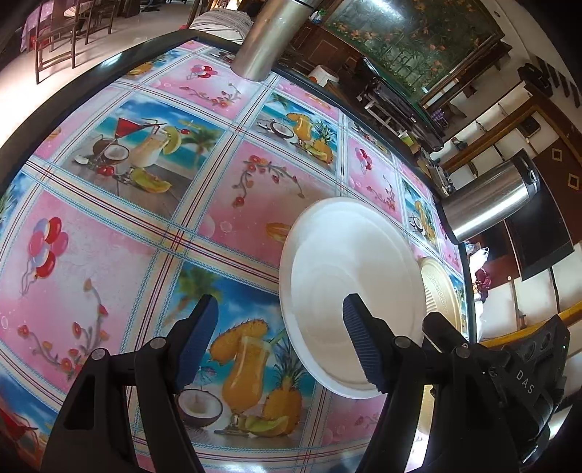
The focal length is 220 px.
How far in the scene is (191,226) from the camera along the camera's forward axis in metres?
0.158

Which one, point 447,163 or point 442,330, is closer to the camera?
point 442,330

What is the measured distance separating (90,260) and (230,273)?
105 mm

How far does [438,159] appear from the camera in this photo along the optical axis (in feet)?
7.946

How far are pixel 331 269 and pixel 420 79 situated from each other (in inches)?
139.09

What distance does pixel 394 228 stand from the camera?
0.590 ft

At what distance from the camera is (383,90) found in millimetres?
1272

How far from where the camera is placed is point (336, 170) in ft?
0.913

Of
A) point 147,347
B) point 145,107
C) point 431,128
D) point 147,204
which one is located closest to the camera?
point 147,347

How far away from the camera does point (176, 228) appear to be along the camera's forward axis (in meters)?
0.151

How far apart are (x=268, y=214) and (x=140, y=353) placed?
0.507 ft

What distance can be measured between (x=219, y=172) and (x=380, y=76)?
1.732 meters

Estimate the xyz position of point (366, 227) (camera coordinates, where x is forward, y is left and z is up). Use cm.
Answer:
(17.8, -7.3, 1.0)

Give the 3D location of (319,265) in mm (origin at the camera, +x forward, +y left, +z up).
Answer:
(187, -34, -23)

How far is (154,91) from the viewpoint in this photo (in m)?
0.189

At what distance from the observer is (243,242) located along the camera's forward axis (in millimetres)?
174

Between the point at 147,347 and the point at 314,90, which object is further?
the point at 314,90
